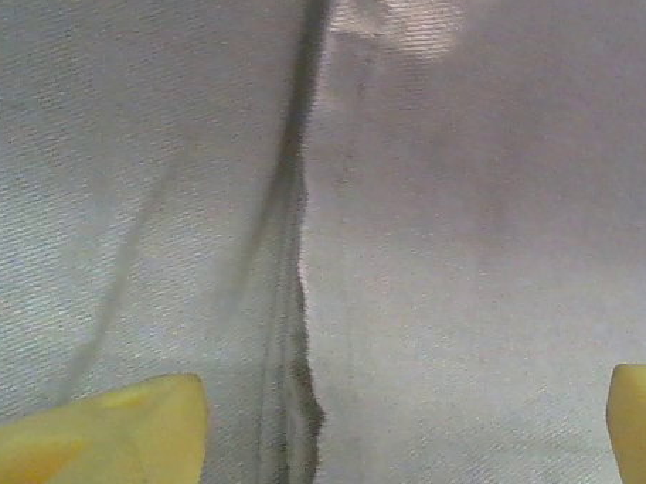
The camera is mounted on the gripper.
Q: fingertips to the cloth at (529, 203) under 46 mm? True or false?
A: false
